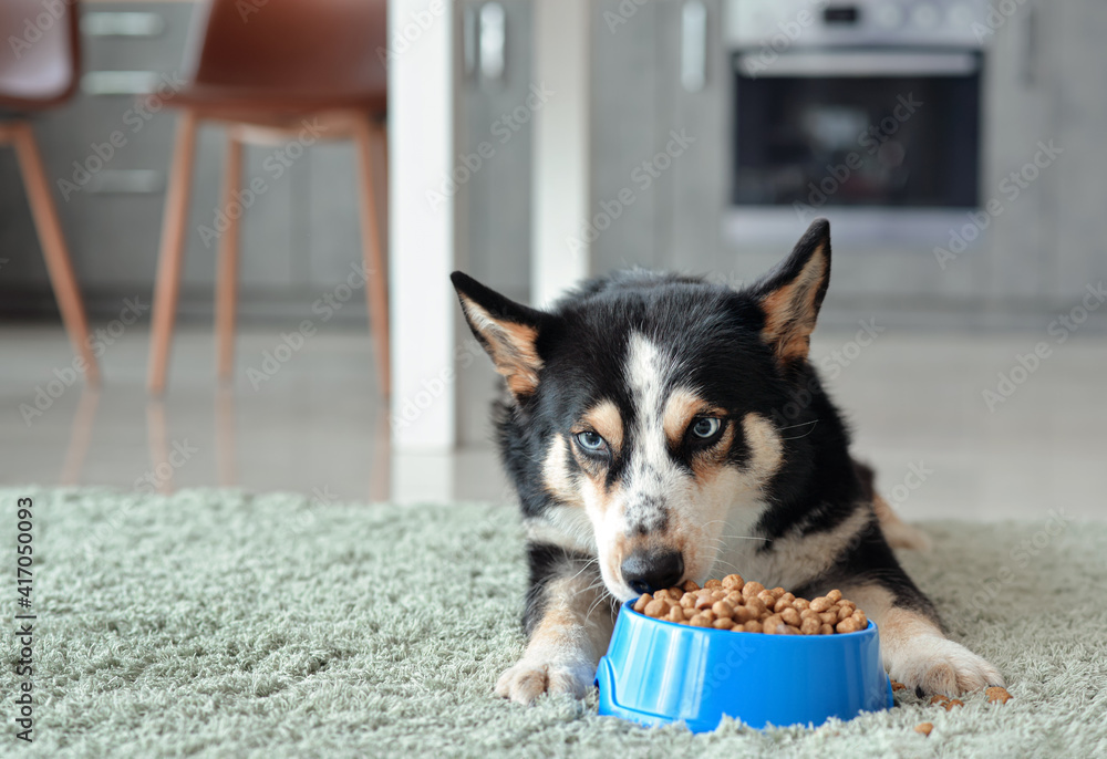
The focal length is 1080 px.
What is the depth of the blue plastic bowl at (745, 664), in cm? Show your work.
Opposite edges: (597, 670), (893, 694)
Actual size ~ 31.8 cm
Size in the image = sqrt((893 - 597)**2 + (694 - 670)**2) = 297 px
Depth = focal length * actual size / size in the image = 1080 * 31.8 / 297 = 115.6 cm
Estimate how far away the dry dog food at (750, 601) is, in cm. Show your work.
Opposite edges: (641, 595), (867, 620)
Actual size ~ 25.2 cm
Size in the image = sqrt((867 - 641)**2 + (620 - 595)**2) = 227 px
Depth = focal length * actual size / size in the image = 1080 * 25.2 / 227 = 119.9 cm
